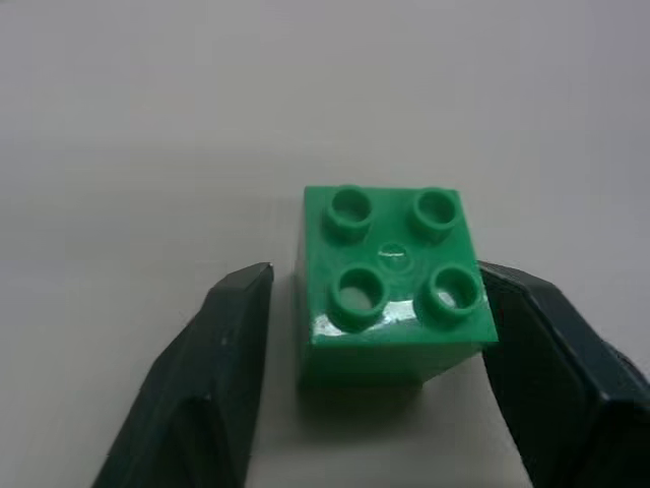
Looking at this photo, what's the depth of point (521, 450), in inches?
Approximately 2.9 in.

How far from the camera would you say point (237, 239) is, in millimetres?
Approximately 105 mm.

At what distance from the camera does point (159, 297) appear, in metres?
Approximately 0.096 m.

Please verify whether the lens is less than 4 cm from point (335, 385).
No.

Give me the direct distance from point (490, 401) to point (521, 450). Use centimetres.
Approximately 1.5 cm.

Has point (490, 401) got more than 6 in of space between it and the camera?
No.

